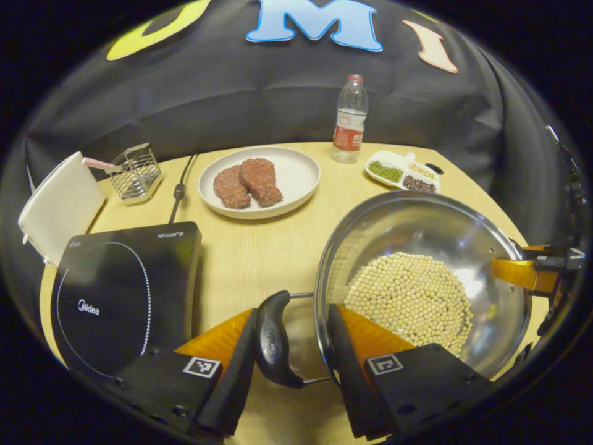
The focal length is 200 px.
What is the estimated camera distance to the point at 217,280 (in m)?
0.213

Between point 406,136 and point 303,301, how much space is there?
2.019ft

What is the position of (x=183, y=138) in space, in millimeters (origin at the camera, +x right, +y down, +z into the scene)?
(-299, -254, 418)

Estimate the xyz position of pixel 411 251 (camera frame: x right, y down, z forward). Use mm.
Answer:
(151, 42, 225)

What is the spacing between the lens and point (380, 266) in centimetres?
21.4

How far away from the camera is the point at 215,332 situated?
4.00 inches

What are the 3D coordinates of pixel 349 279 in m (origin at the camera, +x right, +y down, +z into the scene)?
(0.056, 0.068, 0.194)

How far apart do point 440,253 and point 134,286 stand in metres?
0.368

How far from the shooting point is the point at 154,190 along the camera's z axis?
13.68 inches

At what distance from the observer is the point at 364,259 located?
0.210m

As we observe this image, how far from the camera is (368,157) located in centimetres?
44.1

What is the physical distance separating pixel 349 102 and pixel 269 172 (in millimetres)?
230

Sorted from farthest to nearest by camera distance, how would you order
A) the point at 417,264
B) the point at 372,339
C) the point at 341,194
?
the point at 341,194
the point at 417,264
the point at 372,339

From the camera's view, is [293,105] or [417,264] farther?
[293,105]

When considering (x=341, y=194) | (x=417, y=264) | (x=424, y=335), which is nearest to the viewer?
(x=424, y=335)

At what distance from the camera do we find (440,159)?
1.572 feet

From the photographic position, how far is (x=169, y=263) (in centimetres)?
16.6

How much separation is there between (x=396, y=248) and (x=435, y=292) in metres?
0.083

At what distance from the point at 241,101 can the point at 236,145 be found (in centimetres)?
14.2

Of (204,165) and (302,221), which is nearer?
(302,221)

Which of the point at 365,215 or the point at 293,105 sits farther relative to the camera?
the point at 293,105

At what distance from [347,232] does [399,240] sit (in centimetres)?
10.3

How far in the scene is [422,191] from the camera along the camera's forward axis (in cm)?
20.3
